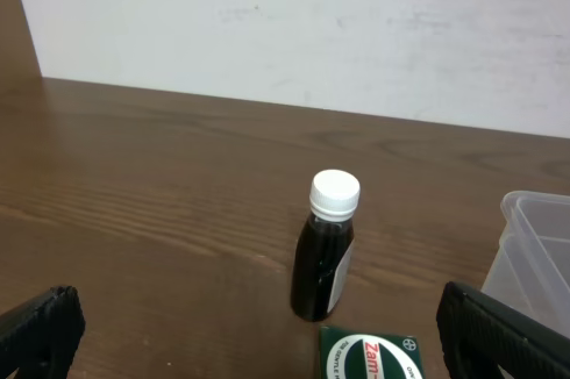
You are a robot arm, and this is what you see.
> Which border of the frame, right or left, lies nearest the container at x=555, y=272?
right
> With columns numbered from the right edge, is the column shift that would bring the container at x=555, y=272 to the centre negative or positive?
positive
